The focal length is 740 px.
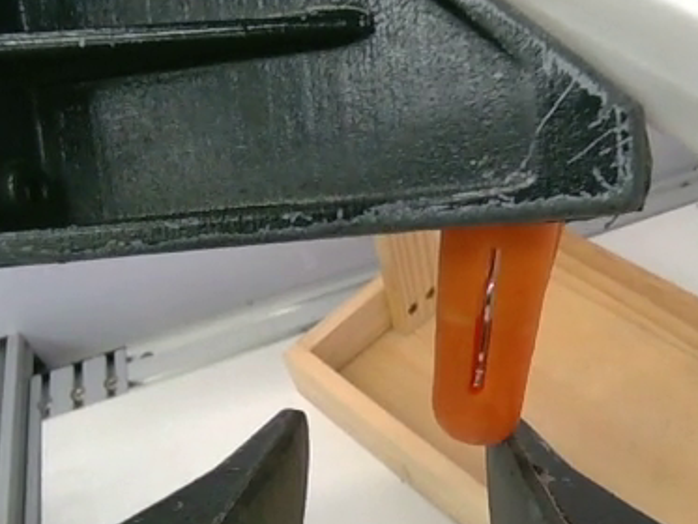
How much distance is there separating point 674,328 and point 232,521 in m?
0.529

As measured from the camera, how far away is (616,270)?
56.7cm

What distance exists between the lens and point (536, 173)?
0.252 feet

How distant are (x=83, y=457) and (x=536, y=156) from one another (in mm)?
585

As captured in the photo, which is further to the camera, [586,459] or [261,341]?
[261,341]

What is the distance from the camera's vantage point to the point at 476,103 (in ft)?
0.256

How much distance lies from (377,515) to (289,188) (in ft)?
1.500

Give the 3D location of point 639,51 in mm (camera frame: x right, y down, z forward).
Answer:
(29, -21, 71)

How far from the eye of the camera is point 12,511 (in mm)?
560

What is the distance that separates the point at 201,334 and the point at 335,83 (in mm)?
626

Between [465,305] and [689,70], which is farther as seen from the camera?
[465,305]

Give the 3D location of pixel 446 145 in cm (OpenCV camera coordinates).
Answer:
(1.0, -1.2, 7.9)

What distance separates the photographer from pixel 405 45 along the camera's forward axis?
7.9 cm

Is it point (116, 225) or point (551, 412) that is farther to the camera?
point (551, 412)

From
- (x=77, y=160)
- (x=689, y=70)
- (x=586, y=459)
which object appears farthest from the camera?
(x=586, y=459)

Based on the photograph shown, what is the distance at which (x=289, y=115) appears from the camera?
83 mm

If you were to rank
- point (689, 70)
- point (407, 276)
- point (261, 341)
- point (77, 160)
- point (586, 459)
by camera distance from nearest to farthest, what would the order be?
point (689, 70)
point (77, 160)
point (586, 459)
point (407, 276)
point (261, 341)

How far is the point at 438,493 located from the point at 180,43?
0.444 meters

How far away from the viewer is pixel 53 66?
0.086m

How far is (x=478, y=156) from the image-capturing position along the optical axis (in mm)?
78

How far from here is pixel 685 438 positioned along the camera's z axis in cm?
49.1

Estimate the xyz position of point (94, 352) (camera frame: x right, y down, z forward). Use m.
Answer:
(-0.245, 0.089, 0.729)

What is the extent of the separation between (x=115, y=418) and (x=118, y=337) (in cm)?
12.8
